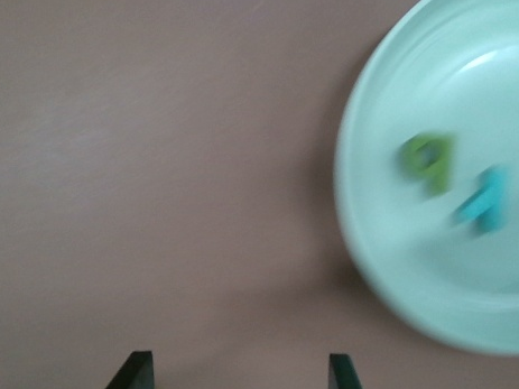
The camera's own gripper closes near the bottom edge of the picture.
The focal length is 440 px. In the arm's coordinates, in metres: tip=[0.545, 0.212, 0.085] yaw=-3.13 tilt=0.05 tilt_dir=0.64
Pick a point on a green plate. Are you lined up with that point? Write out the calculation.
Green plate: at (507, 63)
Spot straight below the gripper: (257, 295)
Offset right in the image ≈ 0.133 m
Offset up in the image ≈ 0.127 m
Image right, in the arm's axes = (cos(yaw), sin(yaw)) = (cos(-3.13), sin(-3.13)) = (-1.000, -0.012)
Image up, in the arm's axes = (-sin(yaw), cos(yaw)) = (0.012, -1.000)
Move = offset right × image right + offset up × image up = 0.133 × (-1.000, -0.012) + 0.127 × (0.012, -1.000) = (-0.131, -0.129) m
New position = tip + move = (0.545, 0.212) + (-0.131, -0.129) = (0.414, 0.083) m
Length of the move = √((-0.131)² + (-0.129)²) = 0.184 m
Lined up (within 0.02 m)? 0.184 ≥ 0.02, so no
